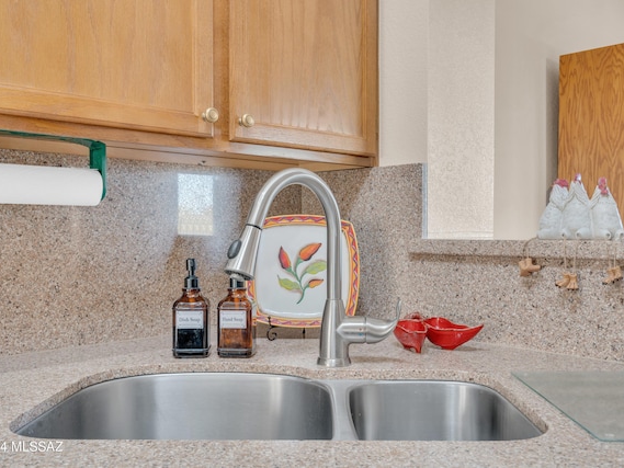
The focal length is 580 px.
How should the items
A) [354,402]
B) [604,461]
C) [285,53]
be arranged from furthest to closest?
1. [285,53]
2. [354,402]
3. [604,461]

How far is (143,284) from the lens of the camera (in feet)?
4.57

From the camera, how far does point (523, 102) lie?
189 cm

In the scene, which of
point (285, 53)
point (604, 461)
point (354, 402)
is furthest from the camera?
point (285, 53)

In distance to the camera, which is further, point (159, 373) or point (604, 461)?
point (159, 373)

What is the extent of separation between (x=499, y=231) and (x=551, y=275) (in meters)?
0.61

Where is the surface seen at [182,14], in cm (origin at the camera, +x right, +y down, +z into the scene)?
(-25, -42, 110)

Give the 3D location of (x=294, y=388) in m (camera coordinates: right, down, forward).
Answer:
(-0.03, 0.29, 1.10)

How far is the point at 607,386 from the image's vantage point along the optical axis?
3.01 feet

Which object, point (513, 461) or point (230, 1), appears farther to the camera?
point (230, 1)

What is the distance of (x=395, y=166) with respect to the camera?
4.71ft

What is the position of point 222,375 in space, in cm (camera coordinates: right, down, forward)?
(-18, 28, 112)

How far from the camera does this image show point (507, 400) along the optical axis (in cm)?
95

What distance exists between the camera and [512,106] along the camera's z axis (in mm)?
1836

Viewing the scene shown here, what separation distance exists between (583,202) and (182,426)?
0.90m

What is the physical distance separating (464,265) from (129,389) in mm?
762

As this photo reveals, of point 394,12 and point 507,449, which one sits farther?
point 394,12

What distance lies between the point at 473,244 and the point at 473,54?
0.61 m

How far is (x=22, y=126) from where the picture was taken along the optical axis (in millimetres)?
938

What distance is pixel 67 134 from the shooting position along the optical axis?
3.23ft

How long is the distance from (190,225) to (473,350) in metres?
0.76

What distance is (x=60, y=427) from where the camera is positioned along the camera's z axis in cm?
95

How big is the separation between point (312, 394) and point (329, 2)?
87 centimetres
